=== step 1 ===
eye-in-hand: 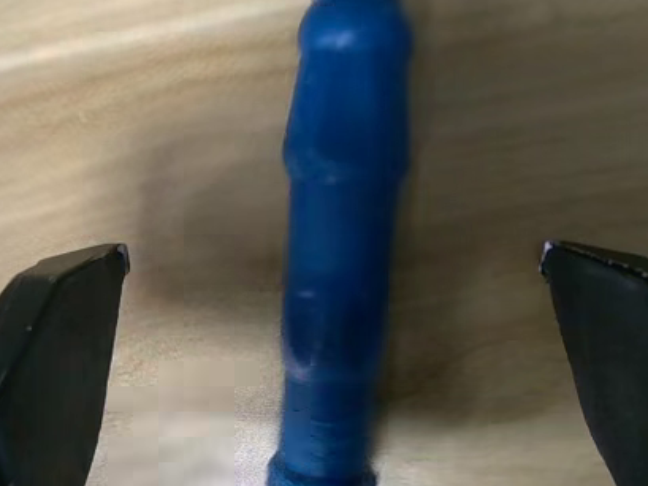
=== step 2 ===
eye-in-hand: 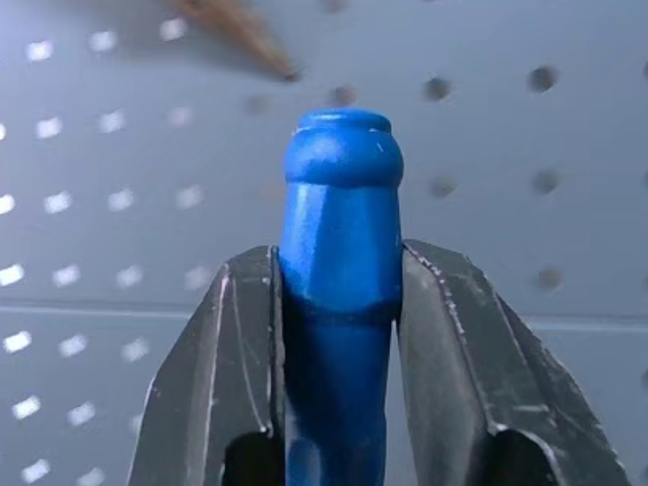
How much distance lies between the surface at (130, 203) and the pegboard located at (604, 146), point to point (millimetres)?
roughly 129 mm
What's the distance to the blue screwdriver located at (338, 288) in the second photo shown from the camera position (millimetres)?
roughly 93 mm
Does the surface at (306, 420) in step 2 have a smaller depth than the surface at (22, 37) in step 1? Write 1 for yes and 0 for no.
1
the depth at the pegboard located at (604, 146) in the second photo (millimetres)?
roughly 147 mm
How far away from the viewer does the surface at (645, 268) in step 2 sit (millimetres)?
roughly 150 mm
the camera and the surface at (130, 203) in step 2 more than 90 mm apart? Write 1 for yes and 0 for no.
1
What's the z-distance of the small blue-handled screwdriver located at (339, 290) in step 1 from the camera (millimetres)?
roughly 100 mm
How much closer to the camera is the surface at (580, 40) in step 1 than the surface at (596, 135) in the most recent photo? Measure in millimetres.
39 mm
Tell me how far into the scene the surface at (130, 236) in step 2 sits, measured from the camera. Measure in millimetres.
roughly 188 mm
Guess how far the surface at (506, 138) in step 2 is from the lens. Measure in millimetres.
roughly 152 mm
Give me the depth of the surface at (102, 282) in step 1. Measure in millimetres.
roughly 91 mm
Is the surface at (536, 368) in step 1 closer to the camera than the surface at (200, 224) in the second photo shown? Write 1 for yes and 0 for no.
1
